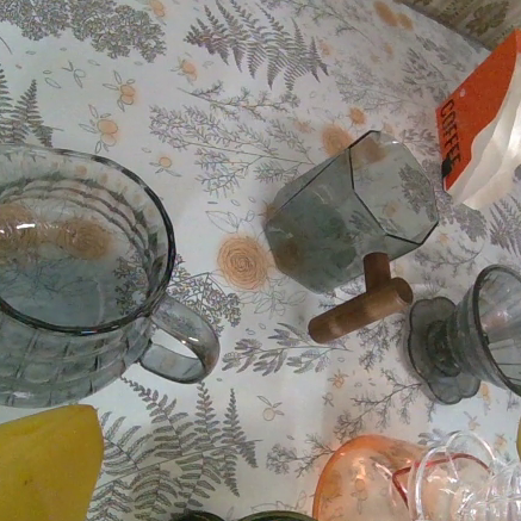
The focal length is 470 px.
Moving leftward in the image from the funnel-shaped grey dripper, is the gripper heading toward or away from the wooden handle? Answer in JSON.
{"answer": "toward"}
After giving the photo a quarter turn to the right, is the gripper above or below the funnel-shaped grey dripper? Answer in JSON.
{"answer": "above"}
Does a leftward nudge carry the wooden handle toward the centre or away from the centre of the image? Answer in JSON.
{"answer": "toward the centre"}
